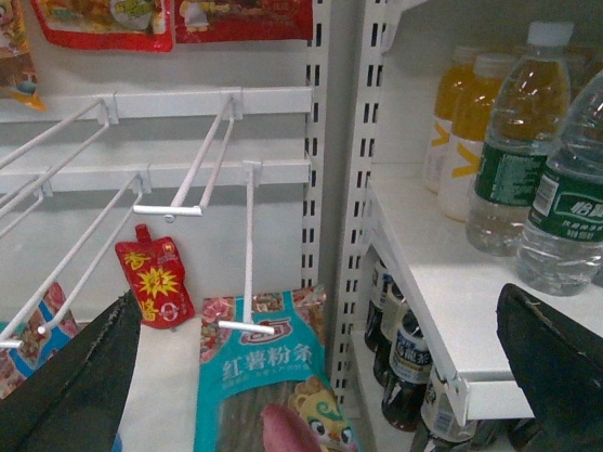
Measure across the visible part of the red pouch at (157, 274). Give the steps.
Real span: about 8.8 cm
Edges: (130, 285), (183, 265)
Span in pixels = sqrt((183 - 130)^2 + (285 - 265)^2) = 57 px
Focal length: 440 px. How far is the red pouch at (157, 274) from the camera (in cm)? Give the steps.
Distance = focal length * real span / span in pixels = 440 * 8.8 / 57 = 67.9 cm
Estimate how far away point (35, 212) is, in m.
0.621
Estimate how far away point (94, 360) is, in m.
0.077
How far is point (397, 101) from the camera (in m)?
0.576
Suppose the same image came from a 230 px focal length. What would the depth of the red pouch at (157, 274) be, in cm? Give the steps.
Distance = focal length * real span / span in pixels = 230 * 8.8 / 57 = 35.5 cm
